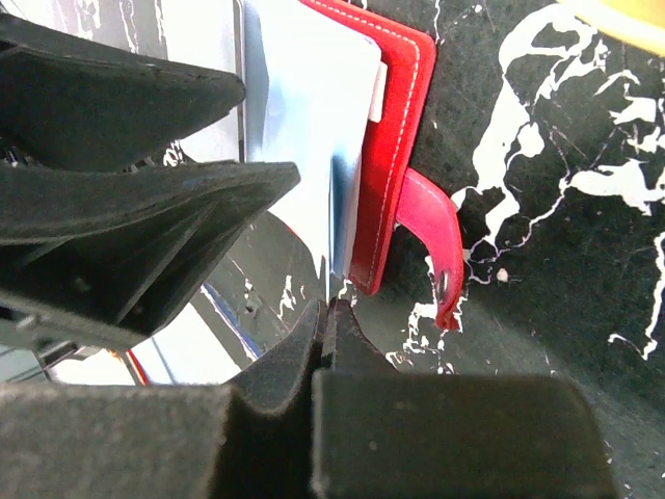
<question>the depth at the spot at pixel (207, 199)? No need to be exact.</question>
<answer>6 in</answer>
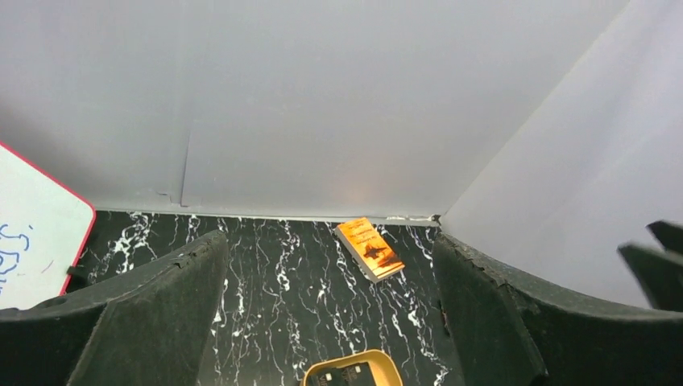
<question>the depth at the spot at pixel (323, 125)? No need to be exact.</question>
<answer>30 in</answer>
